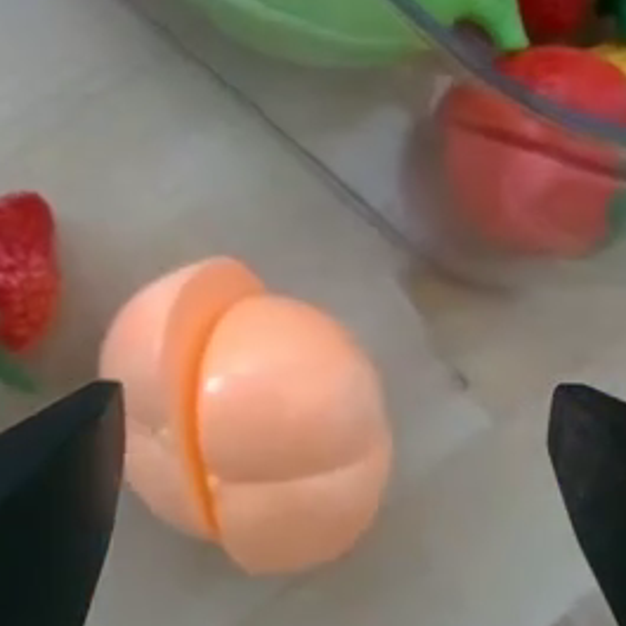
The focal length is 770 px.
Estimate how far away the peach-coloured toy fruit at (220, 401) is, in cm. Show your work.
True size ≈ 5.9 cm
Endpoints: (108, 333), (379, 498)
Size in pixels = √((379 − 108)² + (498 − 333)²) = 317 px
Depth = focal length × true size ÷ size in pixels = 770 × 5.9 ÷ 317 = 14.3 cm
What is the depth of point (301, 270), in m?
0.181
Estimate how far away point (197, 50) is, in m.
0.183
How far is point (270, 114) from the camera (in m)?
0.184
